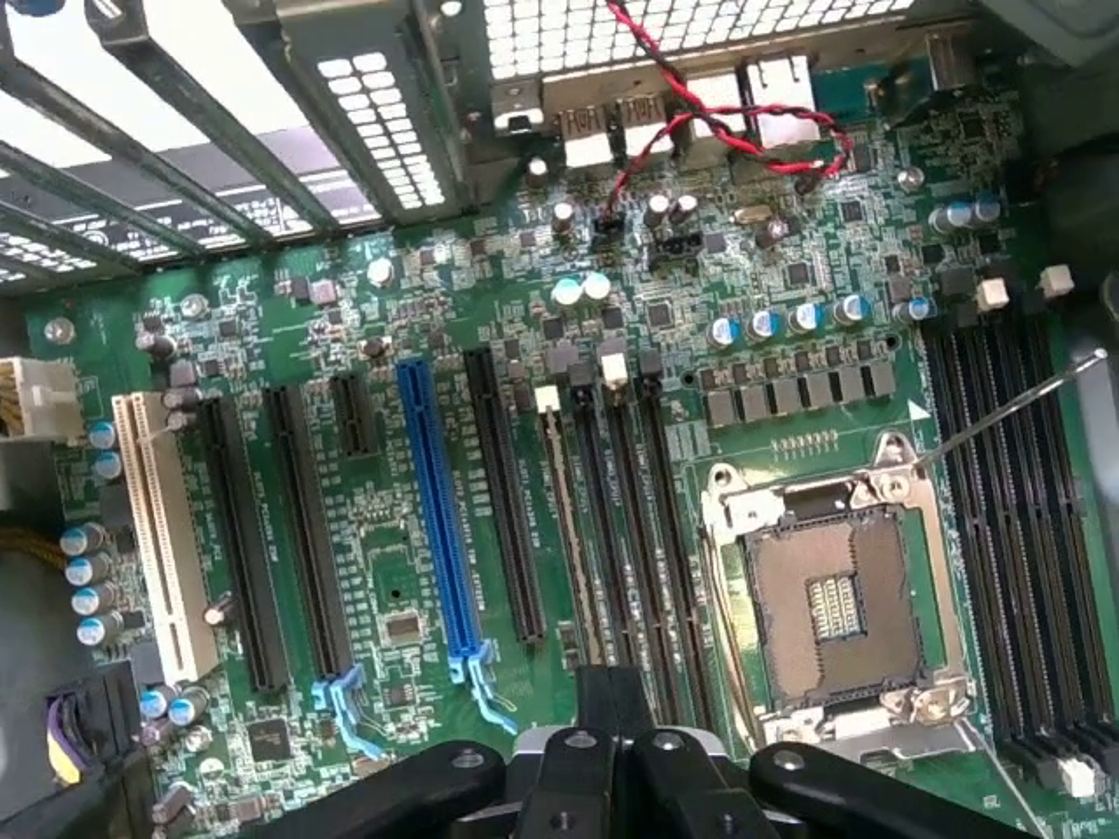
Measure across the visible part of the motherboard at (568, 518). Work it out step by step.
Actual size ≈ 31.9 cm
Edge pixels: (76, 599), (1078, 435)
Apparent size = √((1078 - 76)² + (599 - 435)²) = 1015 px
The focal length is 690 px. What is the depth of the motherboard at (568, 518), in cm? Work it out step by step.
Depth = focal length · actual size / apparent size = 690 · 31.9 / 1015 = 21.7 cm
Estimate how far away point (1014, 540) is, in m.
0.22
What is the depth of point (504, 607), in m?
0.22
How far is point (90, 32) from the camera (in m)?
0.11
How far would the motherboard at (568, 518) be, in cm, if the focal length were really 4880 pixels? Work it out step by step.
Depth = focal length · actual size / apparent size = 4880 · 31.9 / 1015 = 153.4 cm
